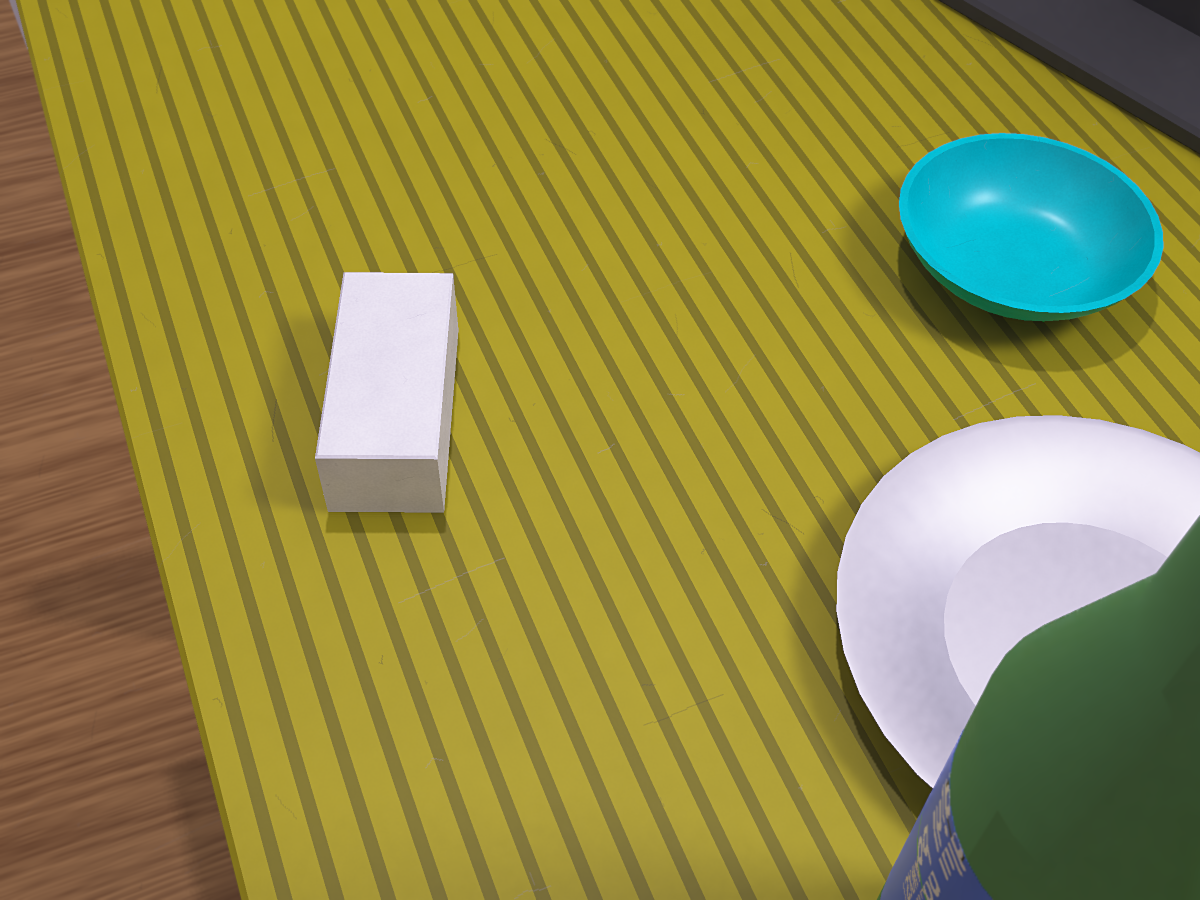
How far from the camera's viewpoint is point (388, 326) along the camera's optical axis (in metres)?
0.440

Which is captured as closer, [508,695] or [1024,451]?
[508,695]

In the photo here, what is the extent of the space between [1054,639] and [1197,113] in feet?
1.289

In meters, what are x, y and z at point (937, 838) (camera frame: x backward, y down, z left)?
(-0.261, 0.075, -0.065)

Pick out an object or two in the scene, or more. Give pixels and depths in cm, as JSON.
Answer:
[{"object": "bowl", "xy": [1029, 226], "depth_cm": 51.1}]

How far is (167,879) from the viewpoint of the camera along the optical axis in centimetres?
114.6

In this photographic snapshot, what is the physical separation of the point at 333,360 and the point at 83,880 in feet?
2.905

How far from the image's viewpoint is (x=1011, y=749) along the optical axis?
226 mm

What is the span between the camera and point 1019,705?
22.7 centimetres

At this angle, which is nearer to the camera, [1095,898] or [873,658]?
[1095,898]

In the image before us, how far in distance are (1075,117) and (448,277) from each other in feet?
0.911

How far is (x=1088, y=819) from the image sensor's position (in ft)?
0.700

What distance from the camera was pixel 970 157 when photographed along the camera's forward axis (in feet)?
1.679

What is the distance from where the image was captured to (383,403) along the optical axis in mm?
420

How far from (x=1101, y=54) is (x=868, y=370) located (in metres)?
0.204

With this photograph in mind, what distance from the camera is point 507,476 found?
44.0 cm

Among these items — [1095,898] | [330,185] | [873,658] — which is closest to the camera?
[1095,898]

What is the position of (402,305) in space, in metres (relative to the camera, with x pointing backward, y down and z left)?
(-0.446, -0.047, 0.065)
